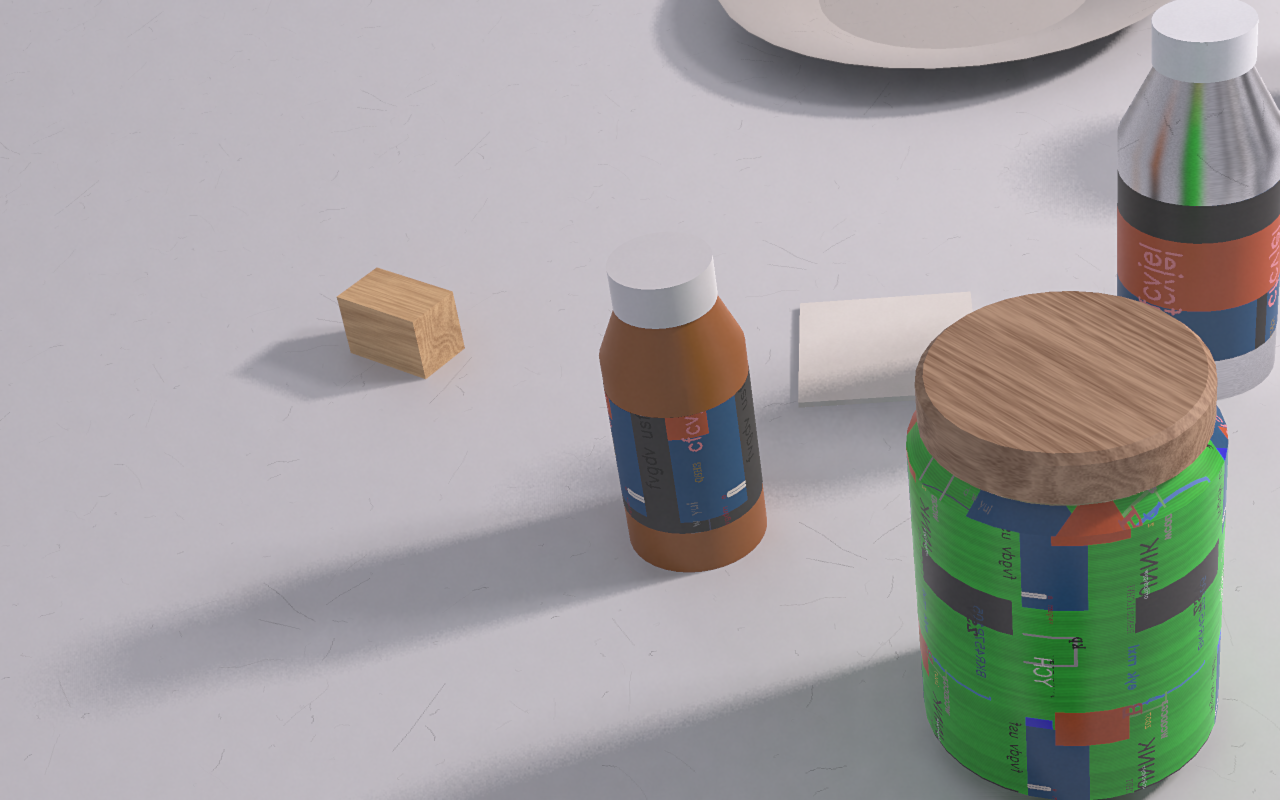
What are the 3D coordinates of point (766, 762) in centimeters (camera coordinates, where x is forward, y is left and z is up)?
(56.0, -3.4, -9.6)

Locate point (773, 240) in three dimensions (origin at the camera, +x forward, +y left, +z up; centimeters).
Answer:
(77.3, -4.9, 5.8)

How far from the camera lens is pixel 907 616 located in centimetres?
59.9

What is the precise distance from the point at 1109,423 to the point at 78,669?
32.0 centimetres

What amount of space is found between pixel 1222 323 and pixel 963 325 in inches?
6.40

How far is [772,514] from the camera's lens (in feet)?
2.114

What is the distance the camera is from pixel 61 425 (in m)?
0.735

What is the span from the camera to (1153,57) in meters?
0.619

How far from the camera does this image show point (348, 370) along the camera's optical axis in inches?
29.12

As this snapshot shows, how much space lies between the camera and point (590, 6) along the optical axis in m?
0.957

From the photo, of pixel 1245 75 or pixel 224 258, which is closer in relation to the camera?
pixel 1245 75

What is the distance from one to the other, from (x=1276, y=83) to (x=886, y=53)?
153mm

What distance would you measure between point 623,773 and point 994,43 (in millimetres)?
419

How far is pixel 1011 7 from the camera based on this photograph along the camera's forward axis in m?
0.893

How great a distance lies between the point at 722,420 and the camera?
1.967ft

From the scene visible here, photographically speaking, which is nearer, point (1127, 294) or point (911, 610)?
point (911, 610)

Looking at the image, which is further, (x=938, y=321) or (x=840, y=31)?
(x=840, y=31)
